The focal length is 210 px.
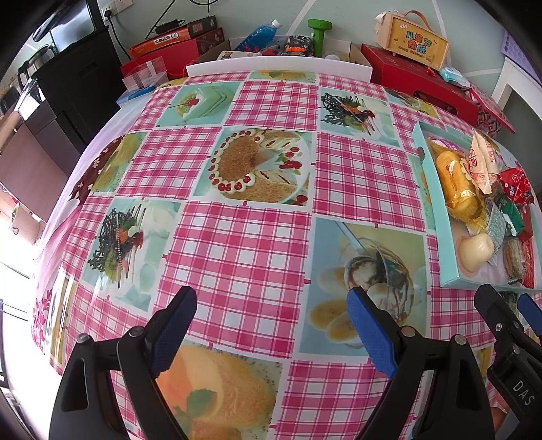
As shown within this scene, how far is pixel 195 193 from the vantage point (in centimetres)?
19.7

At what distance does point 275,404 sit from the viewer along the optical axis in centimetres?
11.5

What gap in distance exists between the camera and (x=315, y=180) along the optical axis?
7.64 inches

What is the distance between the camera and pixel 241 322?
0.144 metres

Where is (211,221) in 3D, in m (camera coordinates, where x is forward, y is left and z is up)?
(0.182, 0.052, 0.011)

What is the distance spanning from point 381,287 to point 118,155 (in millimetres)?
374

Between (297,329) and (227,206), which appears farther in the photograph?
(227,206)

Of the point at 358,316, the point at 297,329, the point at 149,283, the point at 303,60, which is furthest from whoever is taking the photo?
the point at 303,60

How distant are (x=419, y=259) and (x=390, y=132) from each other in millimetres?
182

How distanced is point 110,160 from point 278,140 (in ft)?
0.858

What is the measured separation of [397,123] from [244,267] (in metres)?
0.297

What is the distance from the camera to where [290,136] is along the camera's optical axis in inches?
8.85

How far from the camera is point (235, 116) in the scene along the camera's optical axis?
24.8 centimetres

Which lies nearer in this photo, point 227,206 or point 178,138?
point 227,206

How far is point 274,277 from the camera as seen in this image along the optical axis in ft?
0.518

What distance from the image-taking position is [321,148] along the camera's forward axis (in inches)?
8.42

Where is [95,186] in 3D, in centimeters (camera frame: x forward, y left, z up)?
(22.3, 26.2, 6.9)

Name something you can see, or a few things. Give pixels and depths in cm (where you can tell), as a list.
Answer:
- black cabinet [71,88]
- tray [442,231]: 14.9 cm
